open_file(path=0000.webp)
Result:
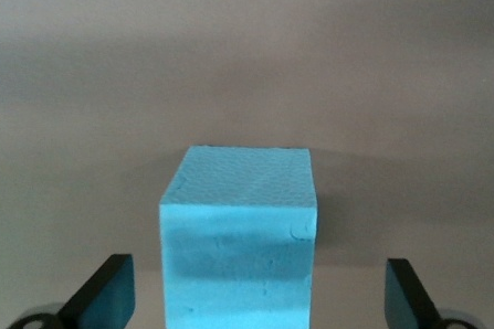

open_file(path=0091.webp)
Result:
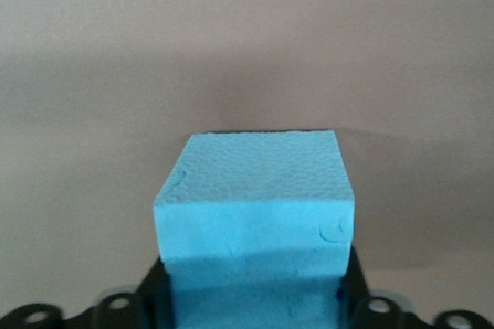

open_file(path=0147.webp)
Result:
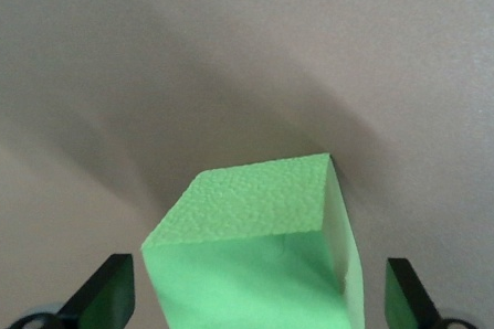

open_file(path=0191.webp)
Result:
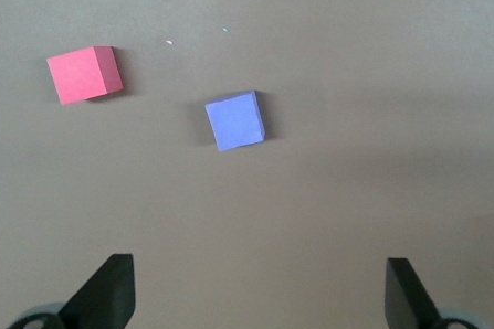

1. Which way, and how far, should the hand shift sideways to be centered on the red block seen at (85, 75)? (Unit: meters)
It's 0.238 m left.
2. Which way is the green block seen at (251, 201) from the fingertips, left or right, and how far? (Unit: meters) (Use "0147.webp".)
0.002 m left to line up with the green block seen at (251, 201).
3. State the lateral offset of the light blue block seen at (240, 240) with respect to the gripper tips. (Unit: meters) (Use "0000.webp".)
Close to 0.007 m left.
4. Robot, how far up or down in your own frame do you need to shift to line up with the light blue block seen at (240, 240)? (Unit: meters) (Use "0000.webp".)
Target offset 0.017 m up.
